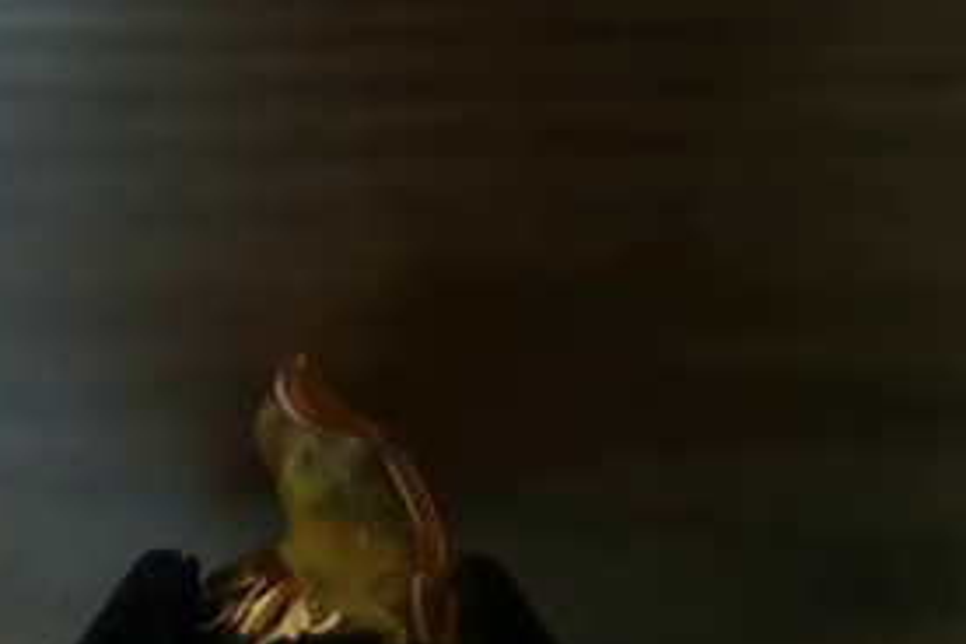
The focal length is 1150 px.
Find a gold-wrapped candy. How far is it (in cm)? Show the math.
Position in the image: (330, 624)
Opposite edges: (204, 589), (449, 595)
Apparent size = √((449 - 204)² + (595 - 589)²) = 245 px
Real size ≈ 1.7 cm
Distance = focal length · real size / apparent size = 1150 · 1.7 / 245 = 8.0 cm
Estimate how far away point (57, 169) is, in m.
0.095
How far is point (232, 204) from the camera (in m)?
0.096
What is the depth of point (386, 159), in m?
0.095
